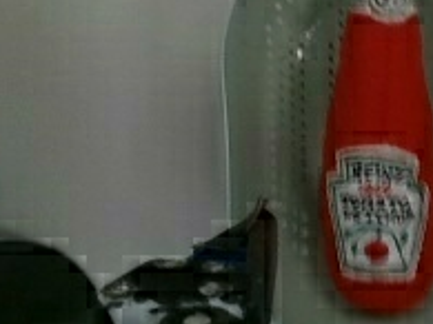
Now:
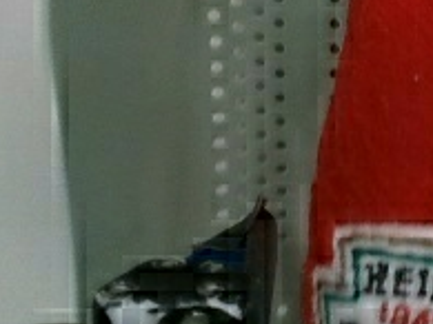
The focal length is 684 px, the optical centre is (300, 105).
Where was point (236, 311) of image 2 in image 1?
on the gripper
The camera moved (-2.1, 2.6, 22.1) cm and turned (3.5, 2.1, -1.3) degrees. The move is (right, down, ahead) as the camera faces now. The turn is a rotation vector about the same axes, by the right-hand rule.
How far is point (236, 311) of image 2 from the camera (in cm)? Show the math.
Match in image 1: it moves with the camera, so can't triangulate
Depth by eye ≈ 11.0 cm
